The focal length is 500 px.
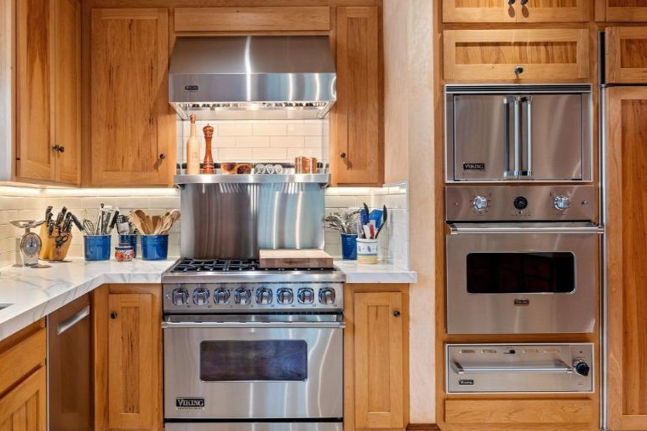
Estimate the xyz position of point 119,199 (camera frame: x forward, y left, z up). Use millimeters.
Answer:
(2955, 1267, 98)

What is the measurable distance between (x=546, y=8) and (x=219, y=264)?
81.6 inches

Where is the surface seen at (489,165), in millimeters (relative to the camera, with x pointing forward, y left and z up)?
(2538, -779, 243)

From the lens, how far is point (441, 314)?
2.56 m

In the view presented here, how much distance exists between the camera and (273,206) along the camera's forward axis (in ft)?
9.94

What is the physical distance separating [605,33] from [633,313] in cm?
135

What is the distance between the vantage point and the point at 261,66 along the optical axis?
261 centimetres

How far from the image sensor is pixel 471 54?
2531 millimetres

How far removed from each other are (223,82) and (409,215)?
116 cm

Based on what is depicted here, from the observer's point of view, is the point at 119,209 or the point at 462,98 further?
the point at 119,209

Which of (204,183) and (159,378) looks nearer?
(159,378)

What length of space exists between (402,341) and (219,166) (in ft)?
4.49

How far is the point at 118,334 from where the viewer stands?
232 cm

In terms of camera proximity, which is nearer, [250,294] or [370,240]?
[250,294]

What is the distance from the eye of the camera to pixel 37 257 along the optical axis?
2454mm

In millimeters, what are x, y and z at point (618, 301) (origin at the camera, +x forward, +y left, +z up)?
(2642, -1382, -407)

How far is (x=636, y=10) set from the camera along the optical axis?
2638 mm

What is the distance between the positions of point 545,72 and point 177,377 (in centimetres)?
231

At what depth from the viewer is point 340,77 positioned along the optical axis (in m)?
2.86

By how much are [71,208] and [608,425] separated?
3.10 meters

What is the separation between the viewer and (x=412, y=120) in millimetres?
2486
